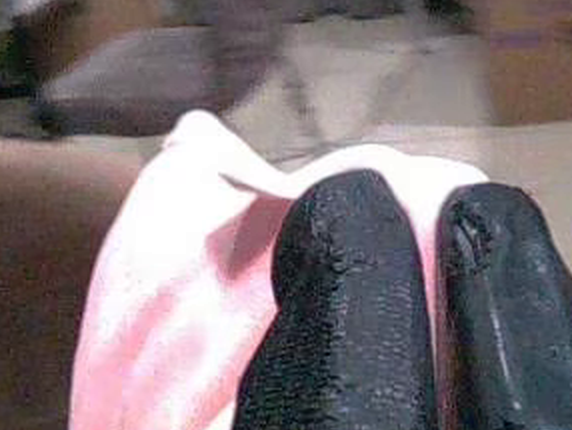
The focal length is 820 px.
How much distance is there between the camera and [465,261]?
78 millimetres

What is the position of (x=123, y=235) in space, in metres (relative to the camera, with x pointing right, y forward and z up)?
(-0.027, 0.142, -0.003)

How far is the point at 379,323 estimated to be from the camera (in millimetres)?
68

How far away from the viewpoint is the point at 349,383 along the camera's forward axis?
64 millimetres

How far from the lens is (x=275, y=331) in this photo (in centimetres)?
7.0

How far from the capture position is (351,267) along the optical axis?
0.07 meters

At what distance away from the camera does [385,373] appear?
0.213 ft

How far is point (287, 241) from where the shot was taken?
89mm

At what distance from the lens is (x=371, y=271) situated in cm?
7.3

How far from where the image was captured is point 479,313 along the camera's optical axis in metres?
0.07
